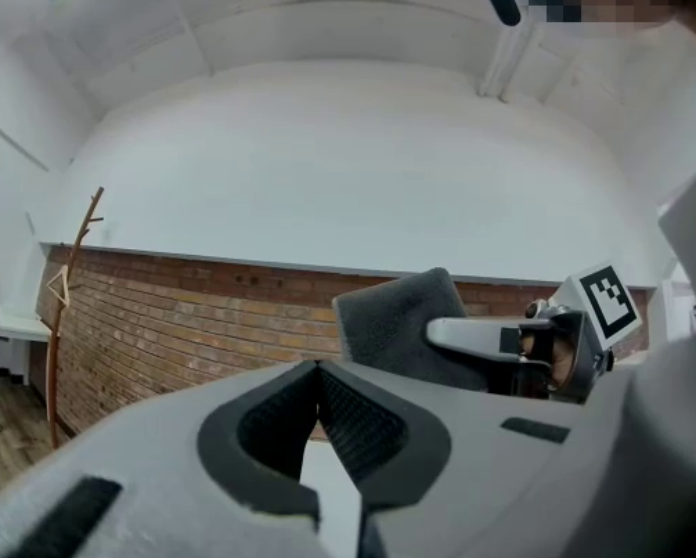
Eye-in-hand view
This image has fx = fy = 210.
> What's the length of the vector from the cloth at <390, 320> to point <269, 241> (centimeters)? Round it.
69
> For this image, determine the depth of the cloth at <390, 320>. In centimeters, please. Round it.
18
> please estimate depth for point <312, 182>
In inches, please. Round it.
32
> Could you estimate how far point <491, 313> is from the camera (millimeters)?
879
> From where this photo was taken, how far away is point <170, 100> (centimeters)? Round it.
99
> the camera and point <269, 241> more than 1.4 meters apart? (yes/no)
no
